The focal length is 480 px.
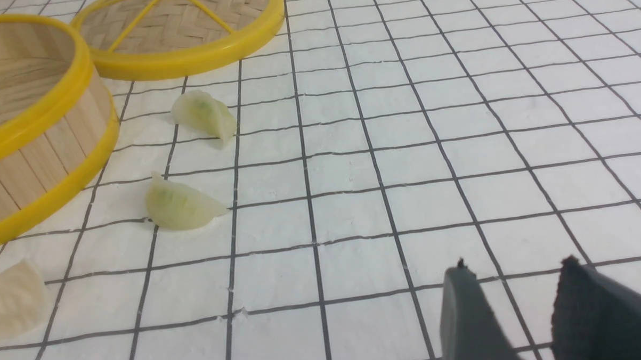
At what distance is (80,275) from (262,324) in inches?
4.56

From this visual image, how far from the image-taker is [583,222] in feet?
0.89

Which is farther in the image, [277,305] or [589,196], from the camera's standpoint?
[589,196]

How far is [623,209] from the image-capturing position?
0.27 metres

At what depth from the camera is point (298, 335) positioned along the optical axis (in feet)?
0.78

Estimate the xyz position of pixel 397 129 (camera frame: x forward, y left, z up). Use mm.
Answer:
(351, -56, 37)

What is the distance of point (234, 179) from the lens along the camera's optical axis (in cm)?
32.9

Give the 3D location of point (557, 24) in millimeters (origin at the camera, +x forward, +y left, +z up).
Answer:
(437, -214, 140)

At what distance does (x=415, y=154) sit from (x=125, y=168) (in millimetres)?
206

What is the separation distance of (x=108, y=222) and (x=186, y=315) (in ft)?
0.32

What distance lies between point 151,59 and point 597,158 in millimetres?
359

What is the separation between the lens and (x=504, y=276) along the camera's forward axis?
25.1 cm

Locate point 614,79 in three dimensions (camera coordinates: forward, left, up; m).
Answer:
(0.367, -0.223, 0.076)

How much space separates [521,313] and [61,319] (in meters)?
0.24

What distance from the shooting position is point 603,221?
0.27 m

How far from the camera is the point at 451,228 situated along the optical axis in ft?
0.91

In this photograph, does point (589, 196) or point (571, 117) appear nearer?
point (589, 196)

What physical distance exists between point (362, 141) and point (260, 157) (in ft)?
0.24

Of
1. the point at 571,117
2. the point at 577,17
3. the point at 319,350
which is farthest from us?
the point at 577,17

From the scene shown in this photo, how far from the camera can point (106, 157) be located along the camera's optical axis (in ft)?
1.18

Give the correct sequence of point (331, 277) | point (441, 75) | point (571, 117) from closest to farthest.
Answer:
point (331, 277) → point (571, 117) → point (441, 75)

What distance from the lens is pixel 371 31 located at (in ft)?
1.53

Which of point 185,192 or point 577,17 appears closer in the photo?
point 185,192
